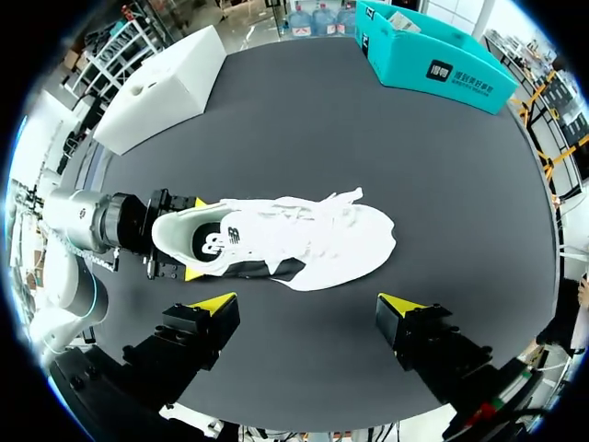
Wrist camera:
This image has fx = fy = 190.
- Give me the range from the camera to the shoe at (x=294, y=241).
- 195 millimetres
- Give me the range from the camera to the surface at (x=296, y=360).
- 240 millimetres
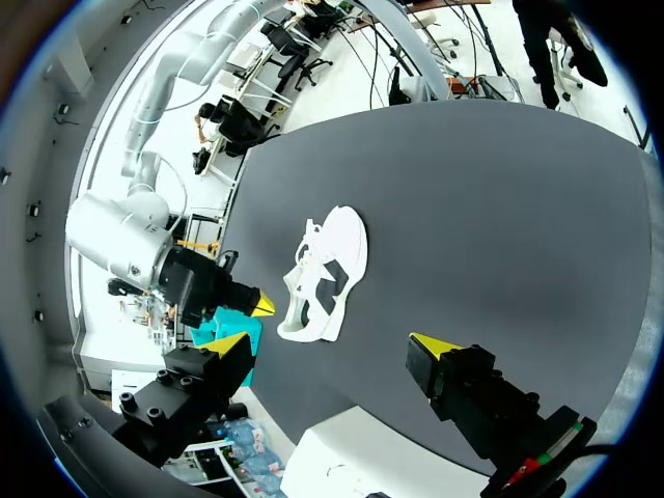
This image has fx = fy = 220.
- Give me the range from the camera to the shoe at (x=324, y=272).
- 502 millimetres
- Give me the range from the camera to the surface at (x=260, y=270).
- 717 millimetres
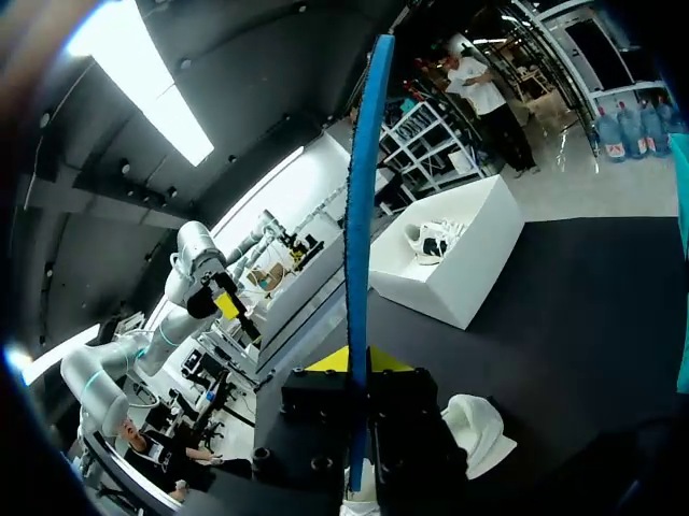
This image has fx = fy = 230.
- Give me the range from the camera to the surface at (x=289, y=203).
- 4369 millimetres
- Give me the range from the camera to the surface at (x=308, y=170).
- 4433 millimetres
